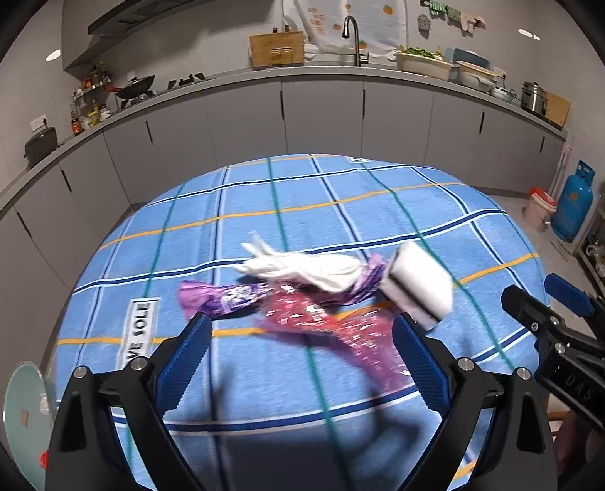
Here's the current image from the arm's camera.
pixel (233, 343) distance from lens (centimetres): 17.3
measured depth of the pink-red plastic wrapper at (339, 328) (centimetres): 15.1
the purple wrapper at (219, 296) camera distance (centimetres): 18.5
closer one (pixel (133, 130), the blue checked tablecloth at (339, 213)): blue checked tablecloth at (339, 213)
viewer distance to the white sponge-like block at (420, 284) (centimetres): 15.7
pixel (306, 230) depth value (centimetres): 27.3
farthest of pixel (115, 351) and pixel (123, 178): pixel (123, 178)
